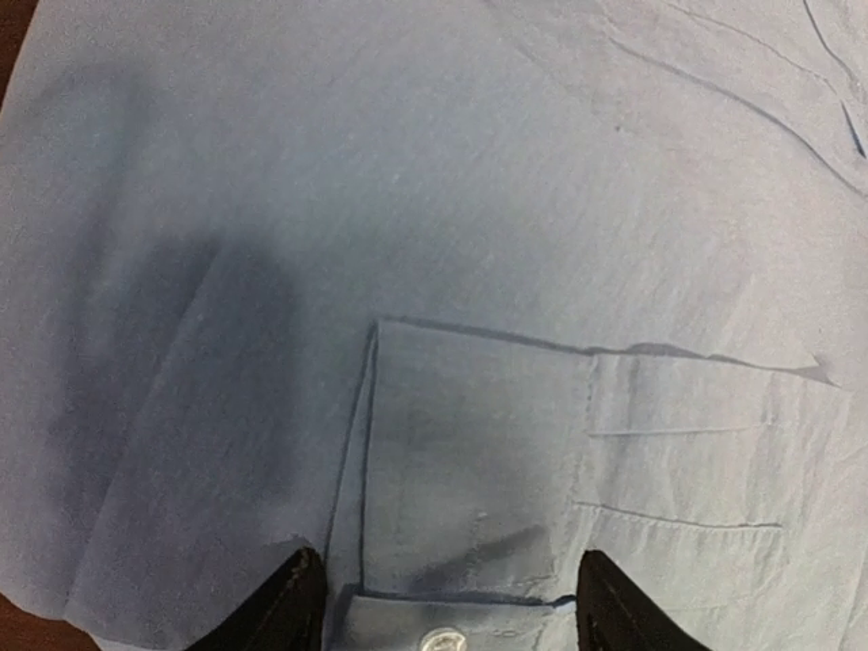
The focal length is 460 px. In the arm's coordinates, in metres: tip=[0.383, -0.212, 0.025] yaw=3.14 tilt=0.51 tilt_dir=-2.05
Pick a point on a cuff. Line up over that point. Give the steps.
Cuff: at (488, 461)
Going straight down, the gripper lands at: (440, 558)
Offset right in the picture ≈ 0.012 m
Offset up in the picture ≈ 0.024 m
Picture right, in the arm's axes = (cos(yaw), sin(yaw)) = (cos(3.14), sin(3.14)) = (-1.000, 0.002)
Picture up, in the arm's axes = (-sin(yaw), cos(yaw)) = (-0.002, -1.000)
Move = offset right × picture right + offset up × picture up = 0.012 × (-1.000, 0.002) + 0.024 × (-0.002, -1.000) = (-0.012, -0.024) m
New position = tip + move = (0.383, -0.212) + (-0.012, -0.024) = (0.371, -0.236) m
Distance to move = √((-0.012)² + (-0.024)²) = 0.027 m
Lined up before the move (within 0.02 m)? 0.027 ≥ 0.02, so no
